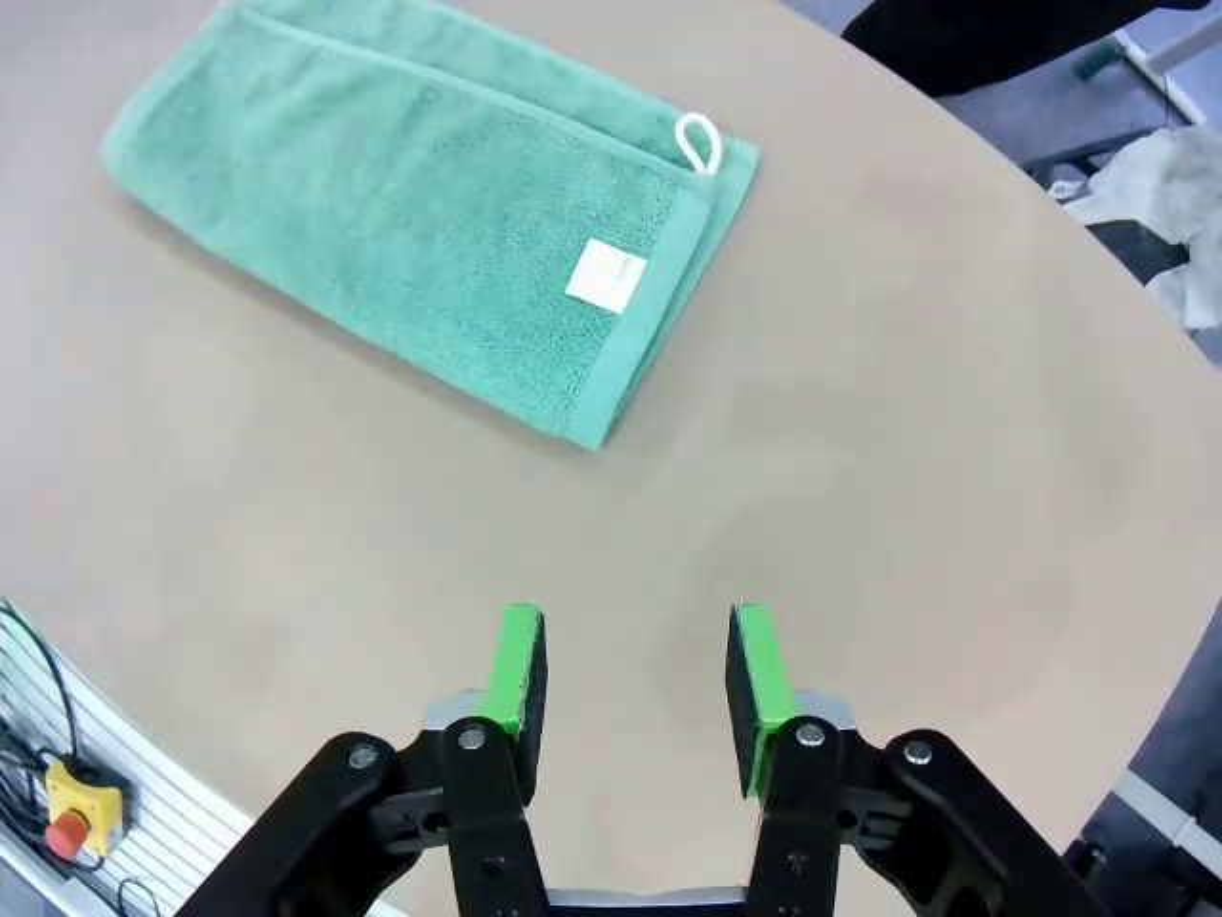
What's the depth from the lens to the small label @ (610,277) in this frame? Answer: about 0.343 metres
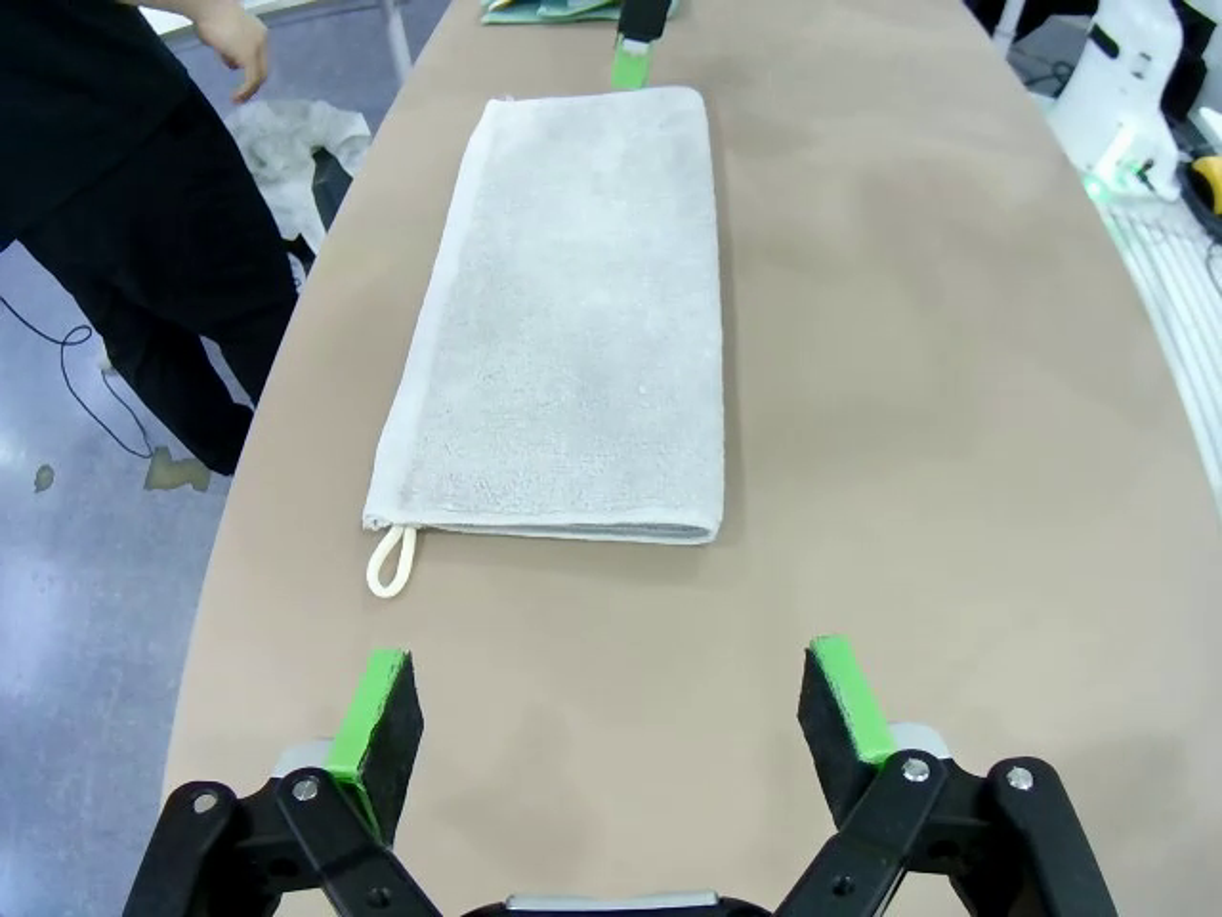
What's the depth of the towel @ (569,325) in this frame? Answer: about 0.389 metres
